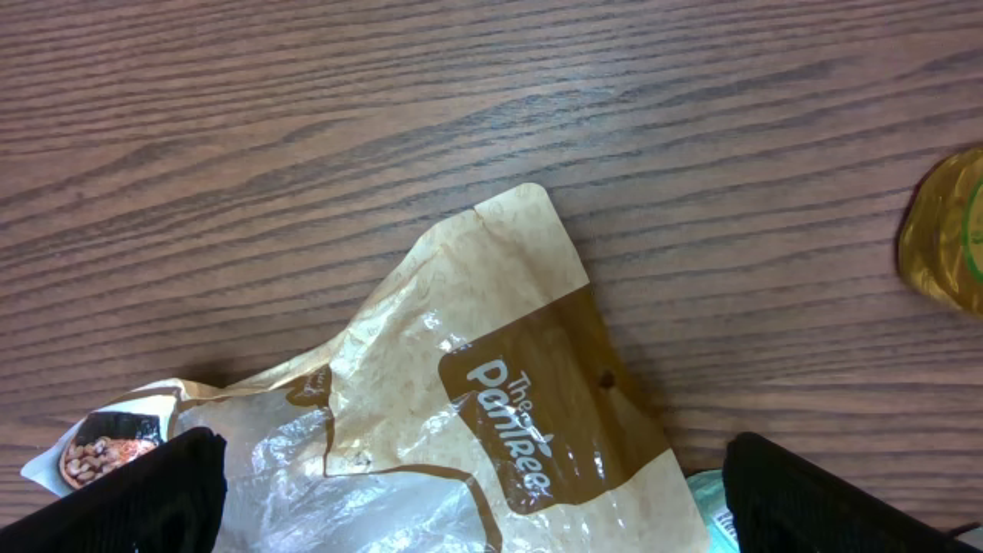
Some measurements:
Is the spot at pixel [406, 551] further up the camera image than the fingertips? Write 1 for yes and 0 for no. 0
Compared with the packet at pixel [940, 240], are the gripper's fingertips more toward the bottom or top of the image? bottom
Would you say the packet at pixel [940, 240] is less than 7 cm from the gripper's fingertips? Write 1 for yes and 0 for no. 0
